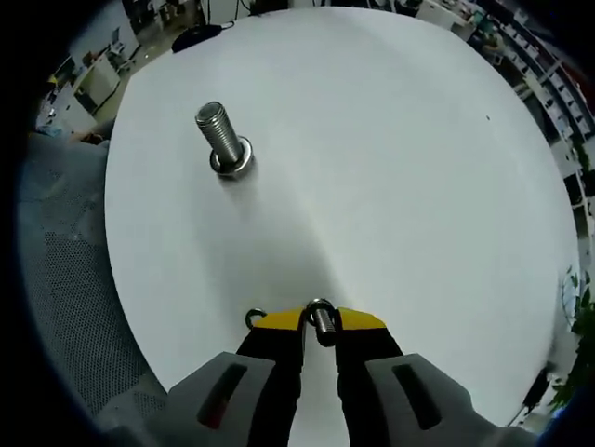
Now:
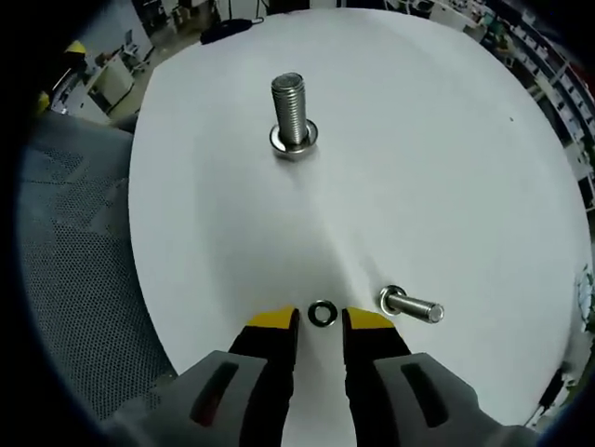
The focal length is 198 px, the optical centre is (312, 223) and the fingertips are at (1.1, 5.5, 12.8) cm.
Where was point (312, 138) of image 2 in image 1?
[246, 157]
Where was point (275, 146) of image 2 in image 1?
[214, 167]
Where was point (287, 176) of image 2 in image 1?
[231, 194]
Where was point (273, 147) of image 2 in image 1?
[213, 168]
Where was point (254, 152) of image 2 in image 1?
[205, 169]
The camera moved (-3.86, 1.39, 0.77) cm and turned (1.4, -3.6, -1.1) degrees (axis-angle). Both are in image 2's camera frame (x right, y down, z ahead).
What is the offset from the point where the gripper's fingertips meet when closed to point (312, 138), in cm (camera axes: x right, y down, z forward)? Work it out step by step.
In image 1: (246, 157)
Lens distortion: too large to triangulate
Depth by eye ~ 13.6 cm
Right of the camera ~ 0.0 cm
Down from the camera ~ -6.3 cm
Offset = (right, down, depth) - fingertips = (0.0, -6.3, 13.6) - (1.1, 5.5, 12.8) = (-1.1, -11.8, 0.8) cm
Between the fingers? no
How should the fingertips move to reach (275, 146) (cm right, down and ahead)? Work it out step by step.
In image 1: (214, 167)
Lens distortion: too large to triangulate
Depth by eye ~ 13.5 cm
Right of the camera ~ -2.7 cm
Down from the camera ~ -5.6 cm
Offset = (right, down, depth) - fingertips = (-2.7, -5.6, 13.5) - (1.1, 5.5, 12.8) = (-3.8, -11.1, 0.7) cm
Between the fingers? no
